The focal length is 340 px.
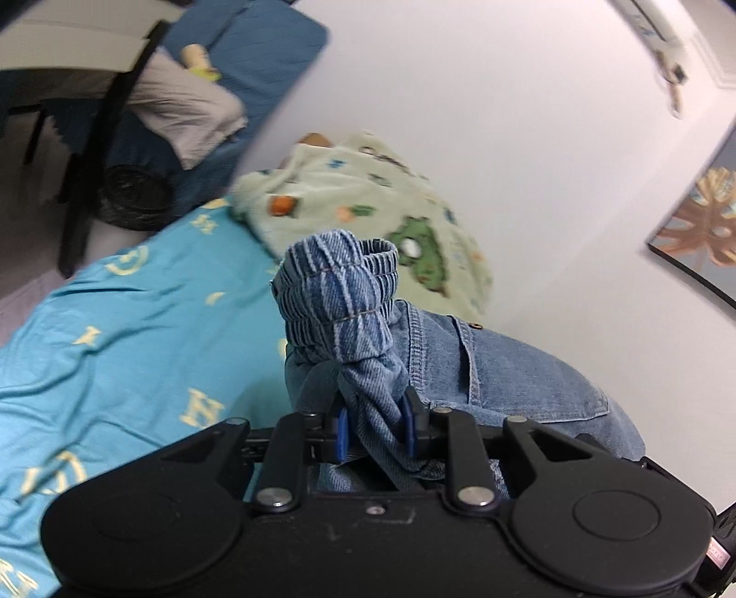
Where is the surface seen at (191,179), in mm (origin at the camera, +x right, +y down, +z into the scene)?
(-480, -353, 746)

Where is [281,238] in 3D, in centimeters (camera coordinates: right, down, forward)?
(-17.3, -13.9, 59.7)

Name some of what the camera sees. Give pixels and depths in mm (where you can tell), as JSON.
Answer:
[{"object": "turquoise sheet", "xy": [138, 330], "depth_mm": 314}, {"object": "denim shorts", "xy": [483, 368]}]

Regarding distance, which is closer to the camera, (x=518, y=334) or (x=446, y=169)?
(x=446, y=169)

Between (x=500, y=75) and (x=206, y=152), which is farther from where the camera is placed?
(x=500, y=75)

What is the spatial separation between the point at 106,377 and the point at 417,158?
109.0 centimetres

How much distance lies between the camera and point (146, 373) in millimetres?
292

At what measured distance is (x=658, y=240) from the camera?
0.830 metres

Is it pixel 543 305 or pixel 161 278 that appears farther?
pixel 543 305

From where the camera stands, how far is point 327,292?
129 mm

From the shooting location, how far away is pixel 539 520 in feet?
0.162

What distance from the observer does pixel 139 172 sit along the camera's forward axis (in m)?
0.681

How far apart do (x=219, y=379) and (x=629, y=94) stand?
1.575 m

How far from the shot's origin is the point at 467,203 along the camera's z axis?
1.143 metres

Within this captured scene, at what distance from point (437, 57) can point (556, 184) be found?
626mm

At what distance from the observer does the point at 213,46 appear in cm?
77.1

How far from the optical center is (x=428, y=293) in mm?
707

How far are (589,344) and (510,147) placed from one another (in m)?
0.715
